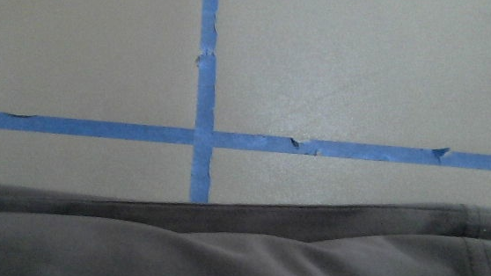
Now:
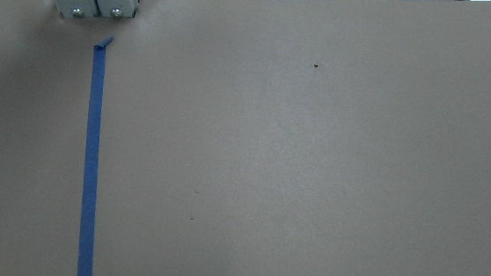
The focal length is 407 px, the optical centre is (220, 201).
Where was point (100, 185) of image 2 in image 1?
out of view
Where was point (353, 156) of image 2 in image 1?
out of view
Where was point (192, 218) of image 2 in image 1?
out of view
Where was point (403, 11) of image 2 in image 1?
out of view
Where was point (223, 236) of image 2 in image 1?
out of view
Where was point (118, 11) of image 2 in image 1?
out of view
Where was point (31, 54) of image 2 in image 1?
out of view
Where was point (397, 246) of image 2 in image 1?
out of view
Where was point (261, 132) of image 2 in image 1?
out of view
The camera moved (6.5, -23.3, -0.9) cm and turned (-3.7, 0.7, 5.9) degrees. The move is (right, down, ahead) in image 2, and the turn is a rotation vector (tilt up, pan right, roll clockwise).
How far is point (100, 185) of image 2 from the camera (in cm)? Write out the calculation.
In image 1: out of view, so can't triangulate
Depth by eye ~ 30.1 cm
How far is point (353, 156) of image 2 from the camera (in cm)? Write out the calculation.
In image 1: out of view, so can't triangulate
Depth by eye ~ 32.5 cm
